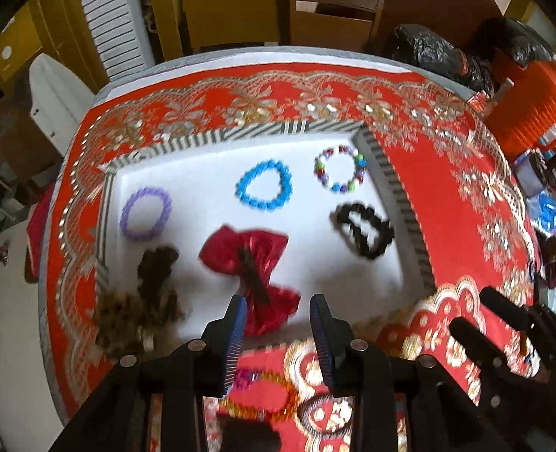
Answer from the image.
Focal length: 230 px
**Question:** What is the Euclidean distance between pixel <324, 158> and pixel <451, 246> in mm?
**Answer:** about 209 mm

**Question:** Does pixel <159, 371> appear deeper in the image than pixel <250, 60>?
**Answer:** no

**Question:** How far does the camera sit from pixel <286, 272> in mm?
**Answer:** about 221 mm

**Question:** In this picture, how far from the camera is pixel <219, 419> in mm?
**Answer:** about 160 mm

